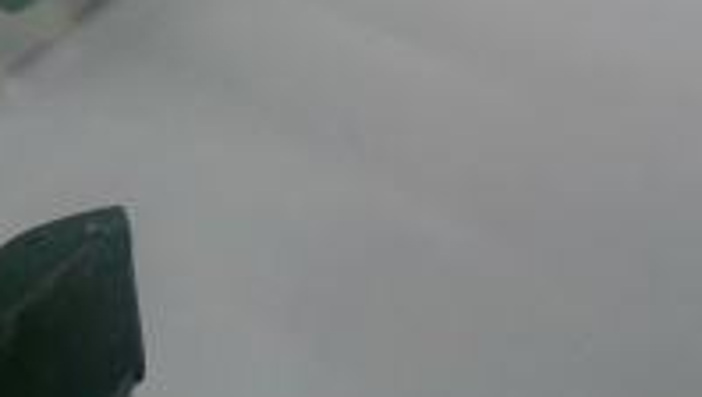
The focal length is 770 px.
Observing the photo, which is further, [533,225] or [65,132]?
[65,132]

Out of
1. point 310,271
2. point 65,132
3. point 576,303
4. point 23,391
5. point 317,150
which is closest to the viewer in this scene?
point 23,391

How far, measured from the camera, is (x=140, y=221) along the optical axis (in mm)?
238

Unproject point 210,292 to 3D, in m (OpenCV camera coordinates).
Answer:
(-0.038, 0.026, 0.220)

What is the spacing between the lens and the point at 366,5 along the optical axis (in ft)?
0.891

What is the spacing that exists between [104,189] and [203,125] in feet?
0.118

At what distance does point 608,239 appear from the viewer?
0.202m

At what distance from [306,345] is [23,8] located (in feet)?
0.509

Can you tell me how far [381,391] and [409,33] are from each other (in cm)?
12.4

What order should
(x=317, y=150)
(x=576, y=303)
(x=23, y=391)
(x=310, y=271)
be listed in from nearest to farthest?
(x=23, y=391)
(x=576, y=303)
(x=310, y=271)
(x=317, y=150)

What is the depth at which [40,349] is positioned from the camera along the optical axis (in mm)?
73

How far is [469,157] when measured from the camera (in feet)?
0.745

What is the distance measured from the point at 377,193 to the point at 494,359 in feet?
0.202

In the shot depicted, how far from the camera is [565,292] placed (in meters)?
0.197

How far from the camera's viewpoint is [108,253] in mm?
84

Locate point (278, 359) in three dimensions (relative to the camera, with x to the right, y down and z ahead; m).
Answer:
(-0.018, 0.042, 0.204)

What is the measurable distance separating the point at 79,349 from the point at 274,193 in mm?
155

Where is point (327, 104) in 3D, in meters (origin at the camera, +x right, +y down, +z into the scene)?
(-0.007, -0.030, 0.249)

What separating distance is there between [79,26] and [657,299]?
0.724ft

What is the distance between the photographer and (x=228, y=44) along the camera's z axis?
27.3 centimetres

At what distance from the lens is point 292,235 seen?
225mm

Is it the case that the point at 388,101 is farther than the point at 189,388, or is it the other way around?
the point at 388,101

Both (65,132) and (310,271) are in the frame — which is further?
(65,132)
